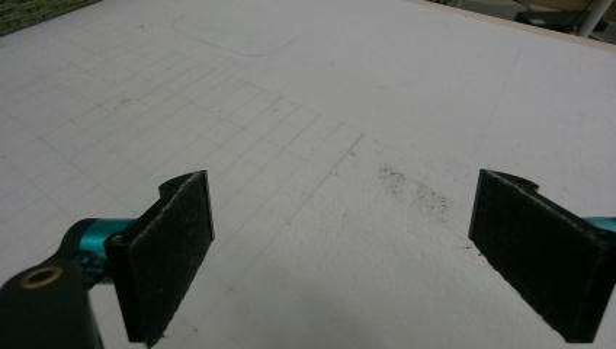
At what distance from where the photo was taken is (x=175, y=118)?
0.819 ft

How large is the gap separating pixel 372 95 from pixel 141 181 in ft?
0.629

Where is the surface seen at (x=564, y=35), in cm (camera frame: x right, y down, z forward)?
(29.1, -15.7, 35.3)

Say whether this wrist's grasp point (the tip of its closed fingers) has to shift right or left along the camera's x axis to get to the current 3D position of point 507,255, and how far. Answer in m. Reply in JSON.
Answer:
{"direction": "right", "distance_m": 0.044}

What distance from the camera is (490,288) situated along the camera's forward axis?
16.1 centimetres

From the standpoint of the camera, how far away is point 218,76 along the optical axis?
0.952 ft

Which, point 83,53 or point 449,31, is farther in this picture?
point 449,31

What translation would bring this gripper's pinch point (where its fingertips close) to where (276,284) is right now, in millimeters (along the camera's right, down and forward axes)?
(-25, 48, 49)

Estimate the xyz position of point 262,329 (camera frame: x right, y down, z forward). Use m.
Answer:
(-0.021, 0.073, 0.148)

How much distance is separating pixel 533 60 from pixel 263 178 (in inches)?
11.83

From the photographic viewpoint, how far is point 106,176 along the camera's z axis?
0.209m

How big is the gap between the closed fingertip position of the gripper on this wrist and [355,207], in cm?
8.5

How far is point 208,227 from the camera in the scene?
99 millimetres

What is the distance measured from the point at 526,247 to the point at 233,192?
160 mm

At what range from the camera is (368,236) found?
180 millimetres

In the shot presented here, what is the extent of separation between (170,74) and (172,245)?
0.849 ft

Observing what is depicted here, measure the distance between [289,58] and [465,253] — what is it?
234 millimetres

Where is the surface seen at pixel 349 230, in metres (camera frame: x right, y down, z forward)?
(0.025, 0.032, 0.183)

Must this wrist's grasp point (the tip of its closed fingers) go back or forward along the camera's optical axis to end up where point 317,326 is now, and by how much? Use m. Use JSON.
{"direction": "forward", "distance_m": 0.036}

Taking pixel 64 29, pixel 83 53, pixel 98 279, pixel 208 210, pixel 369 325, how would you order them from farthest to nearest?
pixel 64 29
pixel 83 53
pixel 369 325
pixel 208 210
pixel 98 279

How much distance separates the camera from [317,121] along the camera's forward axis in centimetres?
24.8

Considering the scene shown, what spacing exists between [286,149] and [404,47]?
0.192m

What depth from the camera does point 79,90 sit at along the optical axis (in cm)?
27.4

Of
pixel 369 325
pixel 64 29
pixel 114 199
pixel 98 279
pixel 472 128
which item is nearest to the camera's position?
pixel 98 279

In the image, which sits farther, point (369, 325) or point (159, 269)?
point (369, 325)

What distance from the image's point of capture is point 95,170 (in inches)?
8.36

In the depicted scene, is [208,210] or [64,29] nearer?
[208,210]
